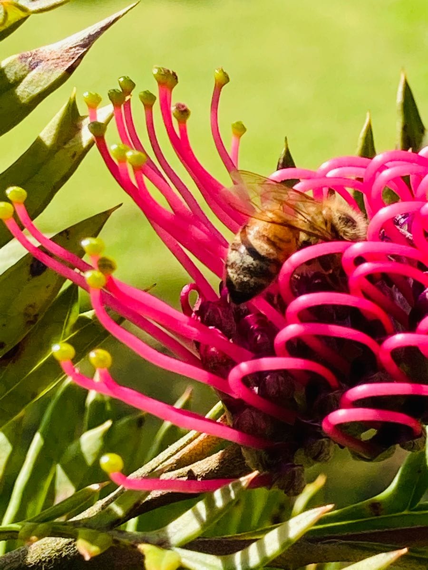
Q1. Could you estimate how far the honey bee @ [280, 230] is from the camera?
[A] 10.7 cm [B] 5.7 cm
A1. [A] 10.7 cm

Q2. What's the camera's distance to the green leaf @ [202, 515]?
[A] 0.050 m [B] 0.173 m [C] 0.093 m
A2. [C] 0.093 m

